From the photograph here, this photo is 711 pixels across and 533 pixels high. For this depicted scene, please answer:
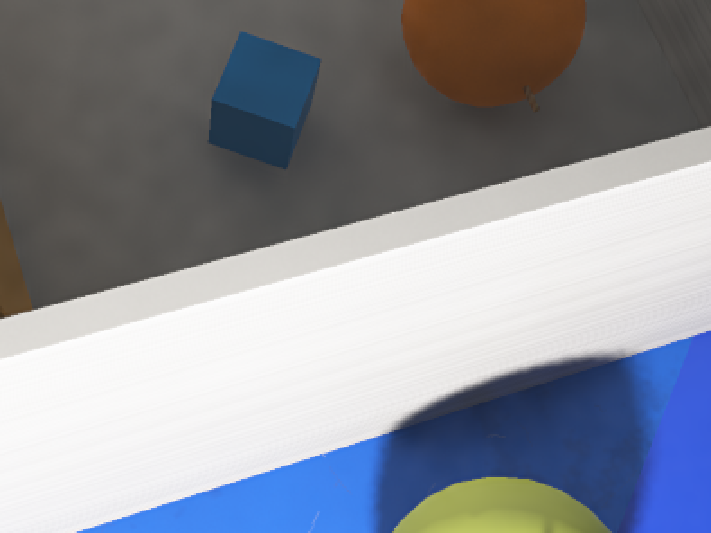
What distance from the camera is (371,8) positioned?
1.668ft

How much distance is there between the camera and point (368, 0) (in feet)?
1.672

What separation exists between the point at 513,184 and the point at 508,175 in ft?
0.649

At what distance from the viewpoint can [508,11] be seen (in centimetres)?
44.0

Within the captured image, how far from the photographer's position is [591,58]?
0.514m

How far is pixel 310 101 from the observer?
476 millimetres

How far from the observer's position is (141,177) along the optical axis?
1.519 feet

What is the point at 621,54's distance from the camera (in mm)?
517

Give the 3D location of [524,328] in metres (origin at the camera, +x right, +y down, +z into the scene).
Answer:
(0.050, 0.018, 0.379)

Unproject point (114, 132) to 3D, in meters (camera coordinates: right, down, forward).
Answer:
(-0.089, -0.049, 0.469)

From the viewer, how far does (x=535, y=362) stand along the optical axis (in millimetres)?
423
